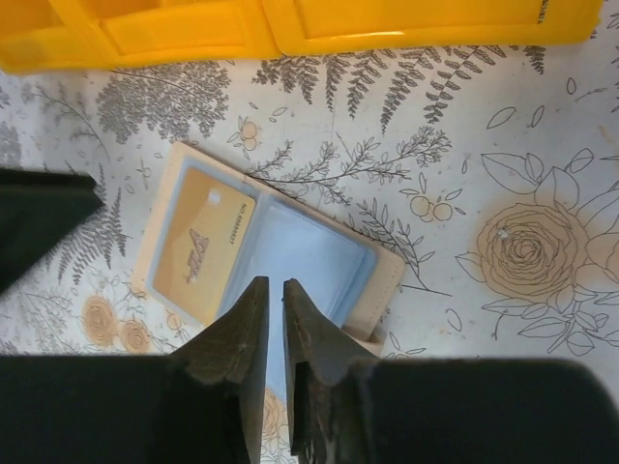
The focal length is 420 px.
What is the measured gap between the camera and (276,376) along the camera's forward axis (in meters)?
0.235

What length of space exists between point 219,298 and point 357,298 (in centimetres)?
8.7

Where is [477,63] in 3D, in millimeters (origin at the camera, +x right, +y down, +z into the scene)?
(72, -73, 186)

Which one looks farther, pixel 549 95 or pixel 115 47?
pixel 115 47

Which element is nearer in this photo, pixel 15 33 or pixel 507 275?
pixel 507 275

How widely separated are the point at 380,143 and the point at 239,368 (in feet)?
0.510

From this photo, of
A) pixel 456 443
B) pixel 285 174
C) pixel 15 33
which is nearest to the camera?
pixel 456 443

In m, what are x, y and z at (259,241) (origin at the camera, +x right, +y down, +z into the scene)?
(-0.028, 0.005, 0.233)

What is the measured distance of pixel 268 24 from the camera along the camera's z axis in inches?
7.57

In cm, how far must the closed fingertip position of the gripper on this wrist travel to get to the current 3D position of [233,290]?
10.0

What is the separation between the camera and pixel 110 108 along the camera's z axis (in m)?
0.289

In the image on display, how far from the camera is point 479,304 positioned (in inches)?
7.50

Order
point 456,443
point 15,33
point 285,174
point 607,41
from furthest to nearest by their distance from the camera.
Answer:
point 15,33 → point 285,174 → point 607,41 → point 456,443

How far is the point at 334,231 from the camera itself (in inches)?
8.52

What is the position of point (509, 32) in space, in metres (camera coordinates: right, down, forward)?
(0.076, -0.077, 0.166)

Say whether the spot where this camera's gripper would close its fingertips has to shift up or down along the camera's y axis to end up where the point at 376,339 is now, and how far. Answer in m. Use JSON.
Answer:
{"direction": "down", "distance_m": 0.034}

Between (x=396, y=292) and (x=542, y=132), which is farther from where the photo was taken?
(x=396, y=292)

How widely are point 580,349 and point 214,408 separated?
0.580 feet

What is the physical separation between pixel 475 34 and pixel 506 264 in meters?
0.095

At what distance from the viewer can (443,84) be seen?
19.2 centimetres

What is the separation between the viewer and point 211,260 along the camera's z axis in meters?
0.246

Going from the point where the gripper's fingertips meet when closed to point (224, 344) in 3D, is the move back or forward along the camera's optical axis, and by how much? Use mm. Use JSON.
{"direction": "back", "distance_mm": 64}

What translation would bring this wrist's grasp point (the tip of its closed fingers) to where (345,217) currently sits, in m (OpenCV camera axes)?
(0.030, -0.027, 0.067)

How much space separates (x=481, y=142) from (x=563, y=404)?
17.1 cm

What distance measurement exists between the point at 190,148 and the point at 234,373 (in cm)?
21.1

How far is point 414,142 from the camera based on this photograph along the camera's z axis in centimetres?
19.9

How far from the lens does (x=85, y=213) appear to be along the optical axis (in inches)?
8.44
